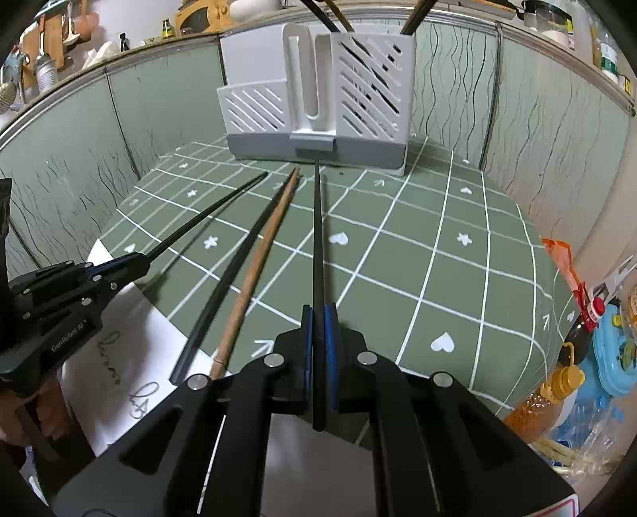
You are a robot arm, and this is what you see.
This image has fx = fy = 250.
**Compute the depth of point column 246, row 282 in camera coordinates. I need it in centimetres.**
16.6 cm

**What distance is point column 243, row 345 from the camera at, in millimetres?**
136 mm

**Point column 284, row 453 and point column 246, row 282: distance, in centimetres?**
11.4 cm

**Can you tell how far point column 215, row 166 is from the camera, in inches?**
12.2 in

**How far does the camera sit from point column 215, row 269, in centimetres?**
17.8 cm

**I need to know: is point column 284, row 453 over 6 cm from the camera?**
Yes

